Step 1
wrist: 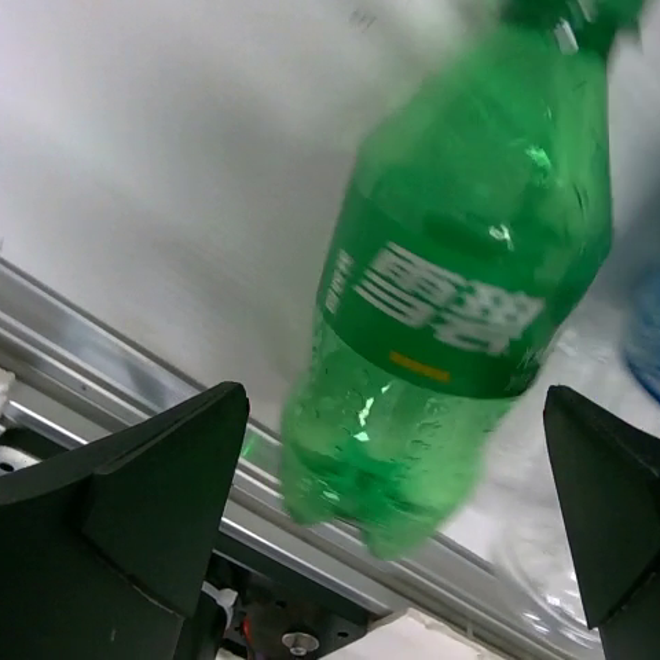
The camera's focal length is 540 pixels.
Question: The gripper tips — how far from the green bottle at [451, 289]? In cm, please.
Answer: 5.1 cm

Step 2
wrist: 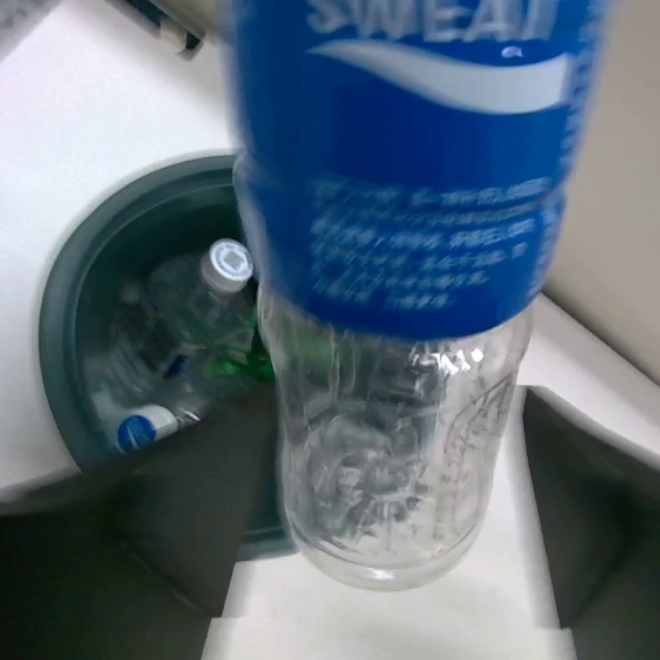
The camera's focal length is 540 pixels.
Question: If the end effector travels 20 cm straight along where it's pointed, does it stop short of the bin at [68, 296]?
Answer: no

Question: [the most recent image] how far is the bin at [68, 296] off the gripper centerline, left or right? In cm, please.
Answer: 16.6 cm to the left

